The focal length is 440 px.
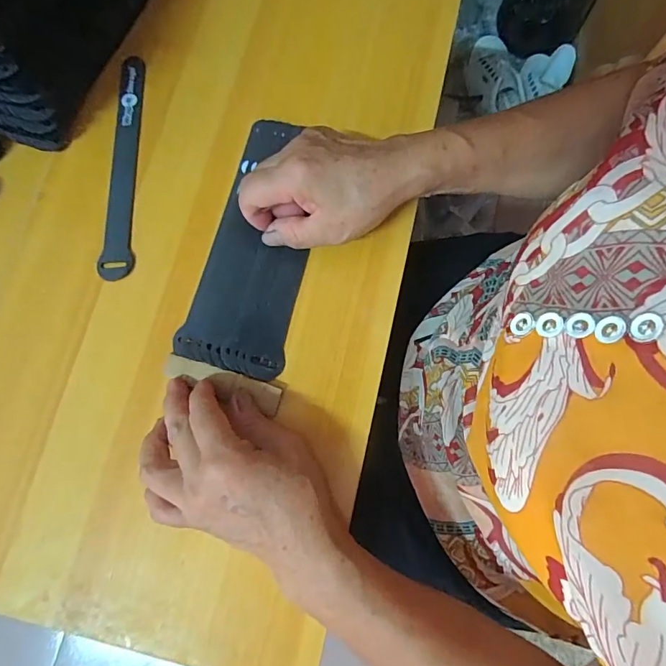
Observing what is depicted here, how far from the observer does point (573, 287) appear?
0.201 m

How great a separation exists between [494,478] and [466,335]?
0.122 meters

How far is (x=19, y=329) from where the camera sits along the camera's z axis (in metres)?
0.333

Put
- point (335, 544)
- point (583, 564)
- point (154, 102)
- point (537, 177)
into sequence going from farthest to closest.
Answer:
point (154, 102) > point (537, 177) > point (335, 544) > point (583, 564)

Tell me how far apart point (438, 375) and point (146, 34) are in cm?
37.6

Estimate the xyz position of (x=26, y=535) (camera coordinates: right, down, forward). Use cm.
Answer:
(-20.4, 13.5, 28.8)

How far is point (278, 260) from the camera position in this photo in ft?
1.116

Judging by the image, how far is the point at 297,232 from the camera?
302 millimetres

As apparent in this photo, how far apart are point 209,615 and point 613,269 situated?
11.91 inches

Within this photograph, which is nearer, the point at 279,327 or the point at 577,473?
the point at 577,473

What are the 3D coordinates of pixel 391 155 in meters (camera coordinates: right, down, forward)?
(0.038, -0.114, 0.283)

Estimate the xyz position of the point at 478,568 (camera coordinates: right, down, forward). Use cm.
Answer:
(10.0, 16.2, 29.8)

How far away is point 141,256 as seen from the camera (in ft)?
1.080

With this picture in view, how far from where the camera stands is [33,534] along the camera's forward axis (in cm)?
28.8

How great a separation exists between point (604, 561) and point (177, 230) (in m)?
0.326

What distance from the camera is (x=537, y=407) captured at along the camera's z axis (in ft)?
0.632

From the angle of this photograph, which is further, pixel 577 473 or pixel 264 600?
pixel 264 600

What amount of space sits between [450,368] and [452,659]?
0.171 m

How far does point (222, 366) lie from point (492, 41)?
94.7 cm

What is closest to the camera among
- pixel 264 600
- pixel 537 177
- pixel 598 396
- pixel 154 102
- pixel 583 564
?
pixel 583 564

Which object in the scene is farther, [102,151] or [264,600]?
[102,151]

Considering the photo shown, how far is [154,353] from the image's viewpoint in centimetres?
31.8

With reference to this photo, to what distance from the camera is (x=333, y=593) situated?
23.5 centimetres
